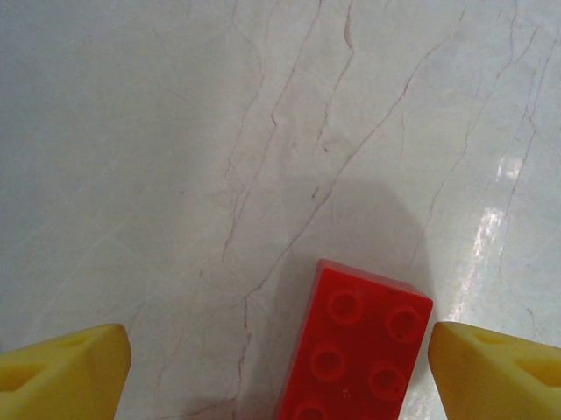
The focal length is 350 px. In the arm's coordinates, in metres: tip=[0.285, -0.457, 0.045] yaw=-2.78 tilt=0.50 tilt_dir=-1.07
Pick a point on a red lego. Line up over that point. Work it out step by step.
Red lego: pixel (355, 350)
Going straight down, the gripper lands at: (283, 318)
Error right in the image ≈ 0.021 m
Error up in the image ≈ -0.004 m
Image right, in the arm's axes = (cos(yaw), sin(yaw)) = (cos(-2.78), sin(-2.78)) = (-0.935, -0.354)
Image up, in the arm's axes = (-sin(yaw), cos(yaw)) = (0.354, -0.935)
Move = error right × image right + error up × image up = 0.021 × (-0.935, -0.354) + (-0.004) × (0.354, -0.935) = (-0.021, -0.004) m
New position = tip + move = (0.285, -0.457) + (-0.021, -0.004) = (0.264, -0.461) m
Distance to move = √((-0.021)² + (-0.004)²) = 0.021 m
Lined up already (within 0.02 m)? 0.021 ≥ 0.02, so no
